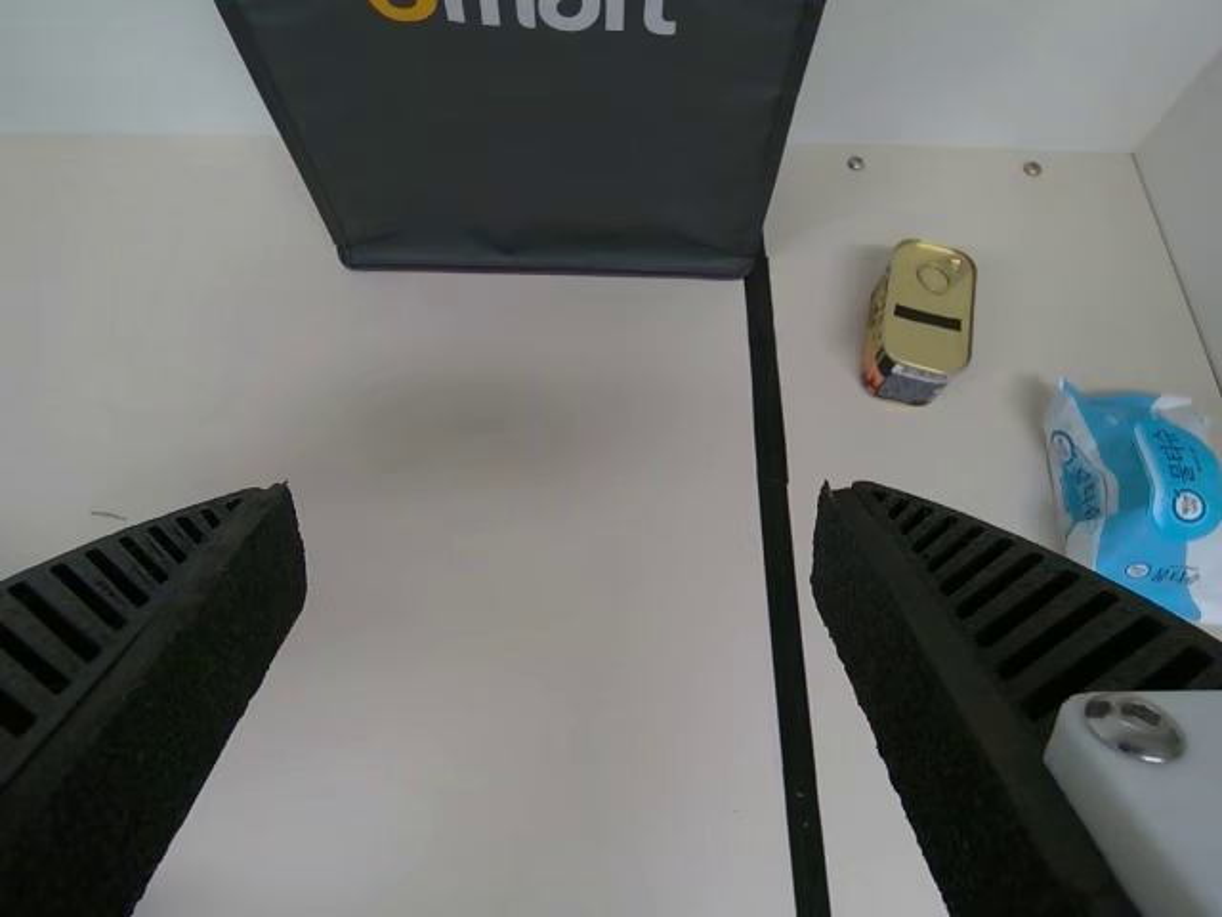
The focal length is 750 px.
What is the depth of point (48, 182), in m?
0.564
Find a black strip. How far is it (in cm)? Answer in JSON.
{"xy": [799, 845], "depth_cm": 38.9}
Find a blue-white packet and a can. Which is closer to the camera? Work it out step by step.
Blue-white packet: at (1131, 459), depth ≈ 42.2 cm
Can: at (923, 304), depth ≈ 47.5 cm
Depths: 42.2 < 47.5
Closer to the camera: blue-white packet
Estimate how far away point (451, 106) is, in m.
0.412
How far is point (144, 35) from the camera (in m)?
0.512
